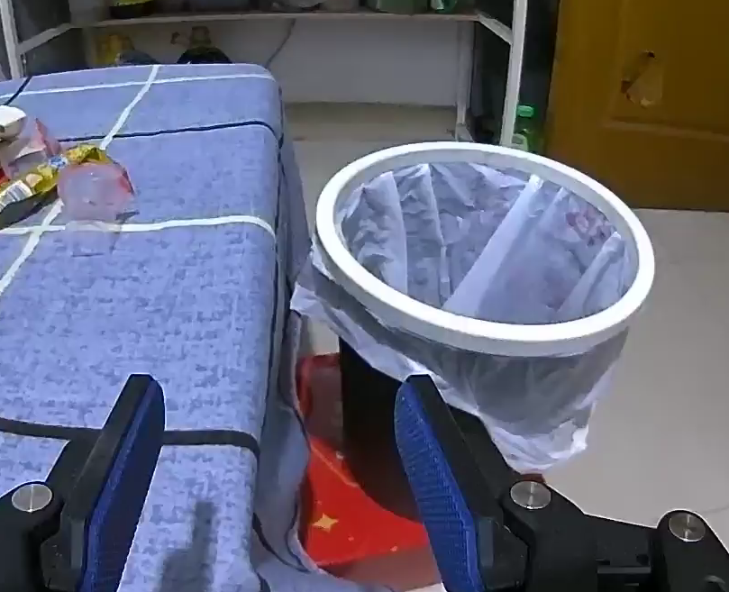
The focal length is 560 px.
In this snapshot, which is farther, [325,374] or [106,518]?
[325,374]

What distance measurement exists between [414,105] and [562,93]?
49.1cm

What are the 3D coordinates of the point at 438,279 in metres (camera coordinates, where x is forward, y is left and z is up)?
(0.513, -0.069, 0.014)

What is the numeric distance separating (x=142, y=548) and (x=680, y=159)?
1.40 m

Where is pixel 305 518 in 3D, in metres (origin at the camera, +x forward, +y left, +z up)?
(0.474, 0.048, -0.202)

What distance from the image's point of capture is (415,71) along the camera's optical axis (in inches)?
55.17

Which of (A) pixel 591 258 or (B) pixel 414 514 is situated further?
(B) pixel 414 514

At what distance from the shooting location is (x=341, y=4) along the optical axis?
3.719 feet

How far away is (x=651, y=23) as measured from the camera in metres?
0.98

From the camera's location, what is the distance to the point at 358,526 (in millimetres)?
473

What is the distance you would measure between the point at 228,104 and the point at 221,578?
1.393 feet

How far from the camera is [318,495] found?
0.49 meters

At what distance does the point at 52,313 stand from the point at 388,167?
291 millimetres

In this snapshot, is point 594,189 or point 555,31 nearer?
point 594,189

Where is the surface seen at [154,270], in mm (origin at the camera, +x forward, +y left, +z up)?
(275, 109, 12)

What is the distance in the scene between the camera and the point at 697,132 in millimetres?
1144

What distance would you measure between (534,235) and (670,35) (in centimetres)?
92.4

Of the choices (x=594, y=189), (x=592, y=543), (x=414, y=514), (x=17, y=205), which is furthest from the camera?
(x=414, y=514)

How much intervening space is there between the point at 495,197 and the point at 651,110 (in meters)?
0.91

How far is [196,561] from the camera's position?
15.6cm

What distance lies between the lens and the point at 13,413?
0.19 metres

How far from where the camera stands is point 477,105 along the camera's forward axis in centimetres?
133.1

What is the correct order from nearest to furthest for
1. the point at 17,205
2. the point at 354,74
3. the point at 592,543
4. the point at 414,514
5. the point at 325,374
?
the point at 592,543
the point at 17,205
the point at 414,514
the point at 325,374
the point at 354,74
